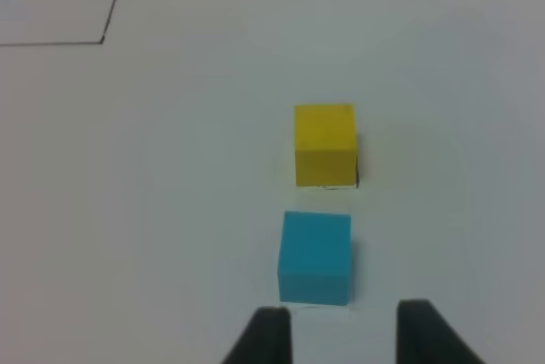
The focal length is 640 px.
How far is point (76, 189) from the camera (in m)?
0.45
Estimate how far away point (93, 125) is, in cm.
48.2
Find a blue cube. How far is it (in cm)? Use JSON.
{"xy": [315, 256], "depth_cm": 36.7}
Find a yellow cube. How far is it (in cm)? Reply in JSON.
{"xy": [326, 144], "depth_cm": 41.8}
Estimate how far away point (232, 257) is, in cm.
41.2
